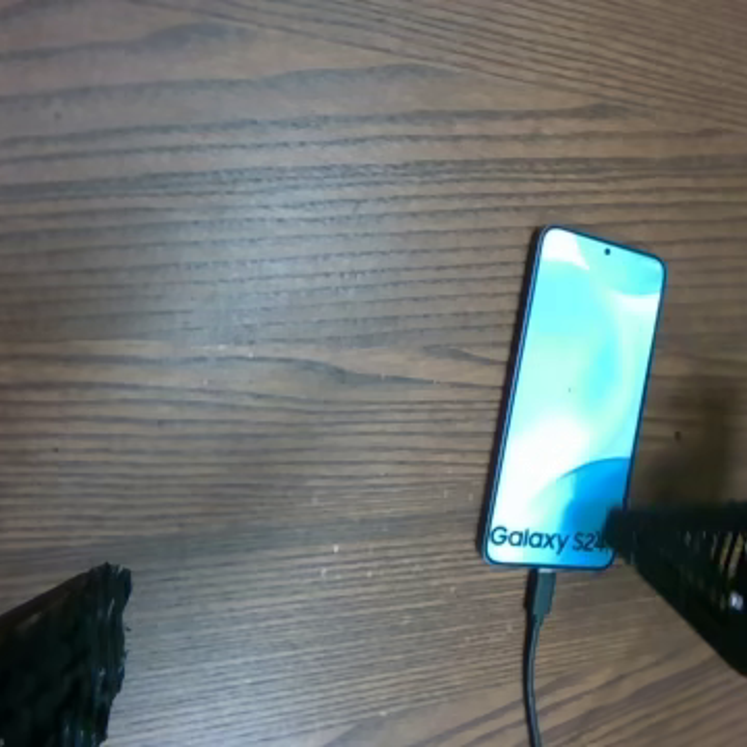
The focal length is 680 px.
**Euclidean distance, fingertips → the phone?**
About 0.229 meters

